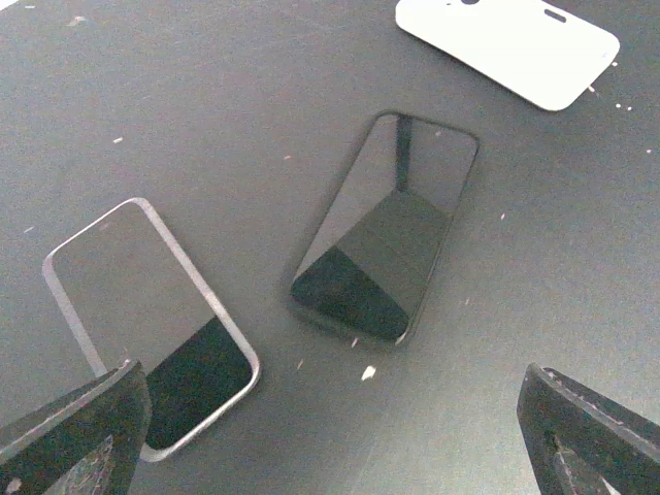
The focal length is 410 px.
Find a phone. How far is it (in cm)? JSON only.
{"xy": [131, 294], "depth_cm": 23.5}
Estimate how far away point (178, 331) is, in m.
0.224
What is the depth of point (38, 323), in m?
0.241
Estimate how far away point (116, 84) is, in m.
0.322
